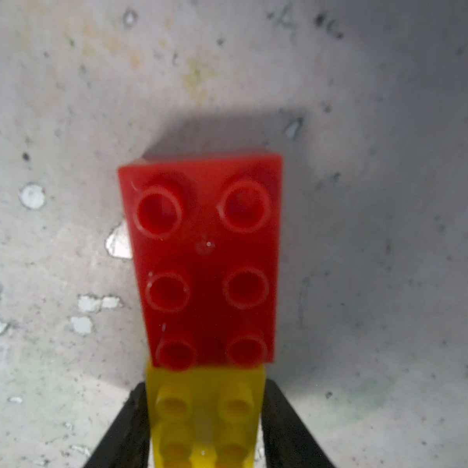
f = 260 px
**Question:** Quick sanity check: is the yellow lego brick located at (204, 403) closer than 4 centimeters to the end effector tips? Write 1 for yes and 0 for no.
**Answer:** 1

